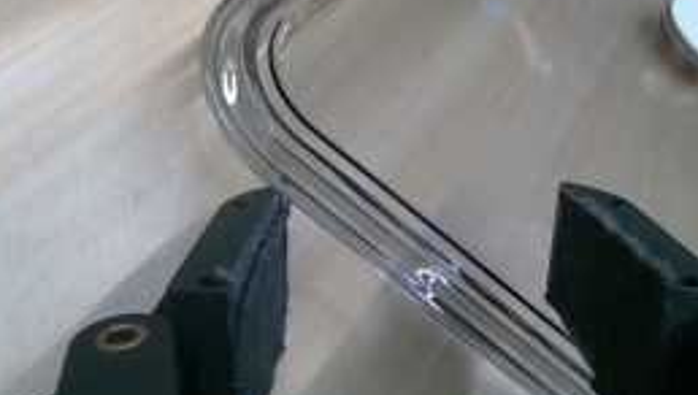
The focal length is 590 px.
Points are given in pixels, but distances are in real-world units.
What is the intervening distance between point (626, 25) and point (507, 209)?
98 millimetres

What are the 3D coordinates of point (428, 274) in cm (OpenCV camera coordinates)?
(1.7, 1.6, 12.2)

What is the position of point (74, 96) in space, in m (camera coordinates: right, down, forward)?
(-0.055, -0.020, 0.119)

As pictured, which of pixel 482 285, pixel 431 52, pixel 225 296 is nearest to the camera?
pixel 225 296

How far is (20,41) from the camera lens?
0.397ft

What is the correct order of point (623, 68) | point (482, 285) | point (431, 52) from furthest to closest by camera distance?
point (623, 68)
point (431, 52)
point (482, 285)

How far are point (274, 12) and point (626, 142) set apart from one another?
0.336ft

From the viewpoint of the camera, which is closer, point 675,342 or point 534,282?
point 675,342

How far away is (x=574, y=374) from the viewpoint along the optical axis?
0.107 m

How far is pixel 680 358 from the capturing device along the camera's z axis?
0.222ft

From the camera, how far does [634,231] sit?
77 millimetres

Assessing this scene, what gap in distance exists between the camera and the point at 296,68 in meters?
0.140

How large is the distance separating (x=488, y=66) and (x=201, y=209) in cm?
9.0

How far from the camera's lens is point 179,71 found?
0.129 meters

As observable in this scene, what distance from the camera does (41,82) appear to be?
11.8cm

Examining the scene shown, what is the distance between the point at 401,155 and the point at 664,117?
0.092 meters

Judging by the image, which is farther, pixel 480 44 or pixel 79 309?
pixel 480 44

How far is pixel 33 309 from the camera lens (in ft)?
0.320

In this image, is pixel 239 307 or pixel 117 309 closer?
pixel 239 307

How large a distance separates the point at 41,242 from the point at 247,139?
0.040 m

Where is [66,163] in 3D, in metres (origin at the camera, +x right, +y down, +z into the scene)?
(-0.053, -0.006, 0.111)

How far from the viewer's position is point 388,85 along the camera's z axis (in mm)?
146

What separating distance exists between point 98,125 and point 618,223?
0.314 feet
